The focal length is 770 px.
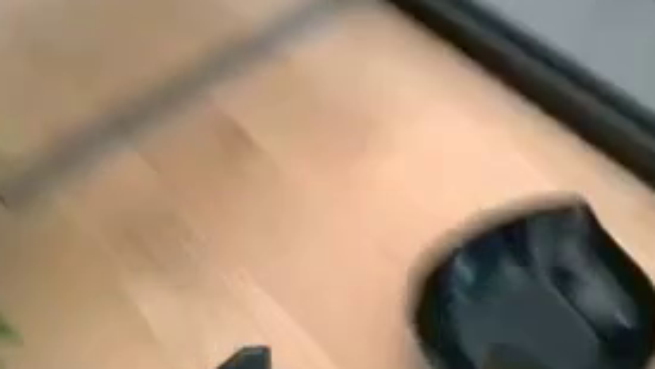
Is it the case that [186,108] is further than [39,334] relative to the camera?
Yes

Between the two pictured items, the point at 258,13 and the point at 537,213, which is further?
the point at 258,13

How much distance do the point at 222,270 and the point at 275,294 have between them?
2.7cm

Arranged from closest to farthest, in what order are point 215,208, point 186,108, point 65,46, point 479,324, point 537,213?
1. point 479,324
2. point 537,213
3. point 215,208
4. point 186,108
5. point 65,46

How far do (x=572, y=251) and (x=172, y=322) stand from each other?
0.532 feet

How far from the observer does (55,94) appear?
1.331 ft

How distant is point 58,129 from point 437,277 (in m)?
0.212

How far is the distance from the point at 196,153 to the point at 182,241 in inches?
2.03

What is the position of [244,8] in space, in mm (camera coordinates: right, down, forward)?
(-47, -98, 437)

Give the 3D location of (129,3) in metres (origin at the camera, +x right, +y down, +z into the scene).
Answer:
(-0.115, -0.104, 0.448)

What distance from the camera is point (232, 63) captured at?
16.12 inches

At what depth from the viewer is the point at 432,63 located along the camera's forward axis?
399mm

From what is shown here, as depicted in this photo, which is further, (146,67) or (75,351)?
(146,67)

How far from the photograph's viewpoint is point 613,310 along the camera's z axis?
278 millimetres

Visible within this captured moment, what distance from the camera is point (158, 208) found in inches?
13.92

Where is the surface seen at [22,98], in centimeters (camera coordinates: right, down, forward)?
(-16.2, -4.5, 40.5)

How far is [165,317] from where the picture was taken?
317mm

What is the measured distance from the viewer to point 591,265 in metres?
0.292

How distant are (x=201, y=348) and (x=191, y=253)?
4.8 cm

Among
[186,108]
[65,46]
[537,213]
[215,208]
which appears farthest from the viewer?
[65,46]

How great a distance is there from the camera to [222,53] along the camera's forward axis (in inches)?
16.35

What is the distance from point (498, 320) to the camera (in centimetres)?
28.4

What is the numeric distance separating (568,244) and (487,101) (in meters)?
0.104
